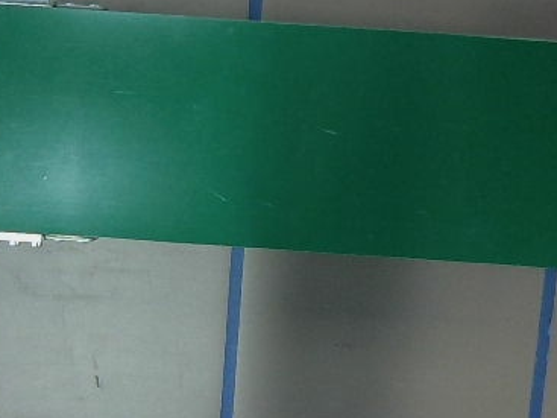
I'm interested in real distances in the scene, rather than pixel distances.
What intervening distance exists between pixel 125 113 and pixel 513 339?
34.1 centimetres

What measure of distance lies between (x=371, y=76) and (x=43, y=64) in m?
0.22

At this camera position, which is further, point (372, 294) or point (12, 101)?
point (372, 294)

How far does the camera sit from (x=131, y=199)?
18.24 inches

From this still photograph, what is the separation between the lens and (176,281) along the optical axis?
54.0 cm

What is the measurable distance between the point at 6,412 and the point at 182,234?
0.22 m

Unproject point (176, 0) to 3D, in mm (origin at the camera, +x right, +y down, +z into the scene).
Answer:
(-76, -156, 522)

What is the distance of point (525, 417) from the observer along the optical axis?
0.56 metres

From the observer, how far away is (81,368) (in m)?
0.54

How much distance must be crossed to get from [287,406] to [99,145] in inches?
9.93

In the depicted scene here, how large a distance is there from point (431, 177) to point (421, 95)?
0.178 feet

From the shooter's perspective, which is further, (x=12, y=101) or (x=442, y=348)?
(x=442, y=348)

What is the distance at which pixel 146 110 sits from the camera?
45.9 centimetres

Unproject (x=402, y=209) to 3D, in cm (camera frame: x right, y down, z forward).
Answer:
(8.2, 0.0, 47.4)

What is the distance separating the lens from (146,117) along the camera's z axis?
1.507 feet

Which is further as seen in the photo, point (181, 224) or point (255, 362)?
point (255, 362)

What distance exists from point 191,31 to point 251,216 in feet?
0.42

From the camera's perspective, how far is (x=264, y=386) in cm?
55.1

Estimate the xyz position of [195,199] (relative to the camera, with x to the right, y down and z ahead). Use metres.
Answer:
(-0.056, -0.006, 0.466)

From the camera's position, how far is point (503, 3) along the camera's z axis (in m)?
0.54

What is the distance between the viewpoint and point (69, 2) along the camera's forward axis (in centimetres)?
51.7
